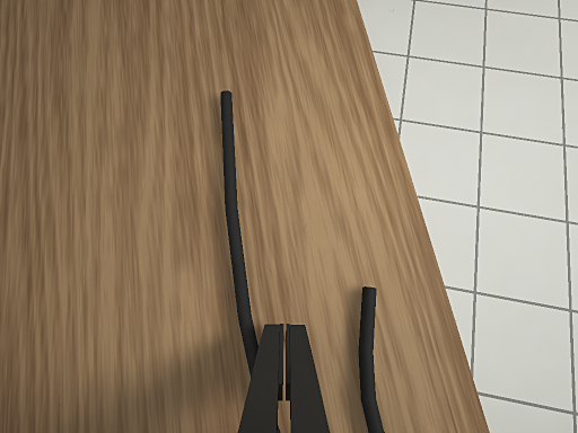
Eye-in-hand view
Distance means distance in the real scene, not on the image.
As the crow flies, the point at (x=2, y=383) to the point at (x=483, y=186) is 23.8 cm.
The camera is separated from the point at (x=199, y=253) by 16.5 cm.
When the point at (x=562, y=146) and the point at (x=2, y=383) are compared by distance to the camera, the closer is the point at (x=2, y=383).
Between the point at (x=199, y=253) and the point at (x=562, y=146), the distance is 19.2 cm.
Between the point at (x=73, y=314) and the point at (x=523, y=116), the one that lies farther from the camera is the point at (x=523, y=116).
